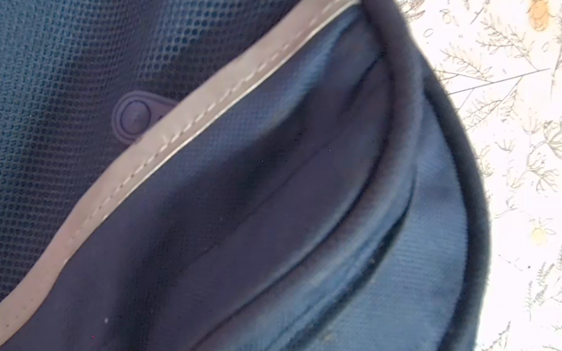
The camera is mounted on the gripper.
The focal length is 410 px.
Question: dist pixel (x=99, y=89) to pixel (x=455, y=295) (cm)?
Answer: approx. 10.5 cm

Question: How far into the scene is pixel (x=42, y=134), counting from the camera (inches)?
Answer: approx. 4.3 in

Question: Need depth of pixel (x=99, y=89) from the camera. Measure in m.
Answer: approx. 0.111 m

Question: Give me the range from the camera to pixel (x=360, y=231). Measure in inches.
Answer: approx. 3.7 in

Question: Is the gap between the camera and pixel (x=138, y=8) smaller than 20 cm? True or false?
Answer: true

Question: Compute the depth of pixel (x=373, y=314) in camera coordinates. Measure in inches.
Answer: approx. 4.1 in

